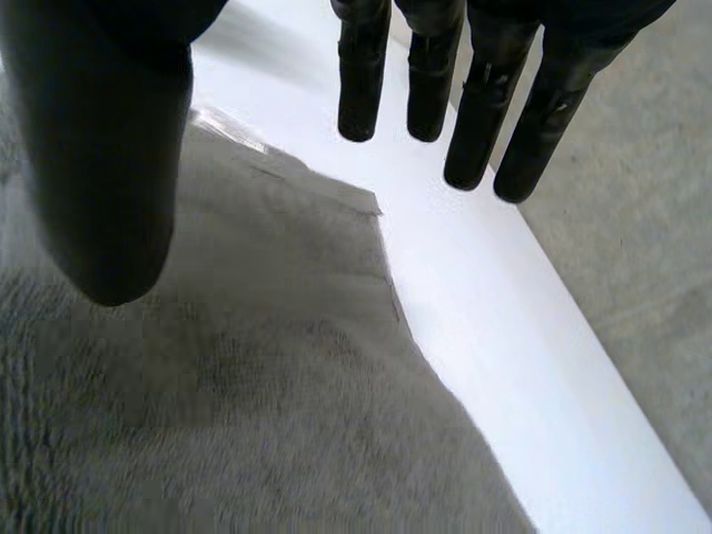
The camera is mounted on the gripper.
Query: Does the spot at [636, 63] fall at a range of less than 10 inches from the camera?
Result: No.
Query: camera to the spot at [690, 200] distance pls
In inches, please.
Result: About 19.7 inches.
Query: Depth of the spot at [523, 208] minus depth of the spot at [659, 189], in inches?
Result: About 4.8 inches.
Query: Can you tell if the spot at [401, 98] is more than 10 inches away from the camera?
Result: Yes.
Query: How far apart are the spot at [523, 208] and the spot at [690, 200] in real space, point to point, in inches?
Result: About 7.9 inches.
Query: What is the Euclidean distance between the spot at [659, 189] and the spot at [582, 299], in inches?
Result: About 6.3 inches.
